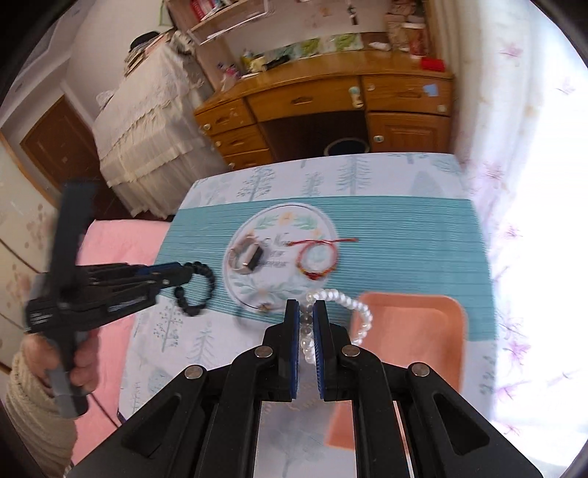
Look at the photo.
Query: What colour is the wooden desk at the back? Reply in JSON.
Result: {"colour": "brown"}
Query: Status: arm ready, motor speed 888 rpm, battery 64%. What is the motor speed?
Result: The motor speed is 888 rpm.
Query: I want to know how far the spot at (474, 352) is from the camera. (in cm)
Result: 20.2 centimetres
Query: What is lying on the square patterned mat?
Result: The patterned mat is round, not square, and a silver watch-like item lies on it.
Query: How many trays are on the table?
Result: There is one tray on the table.
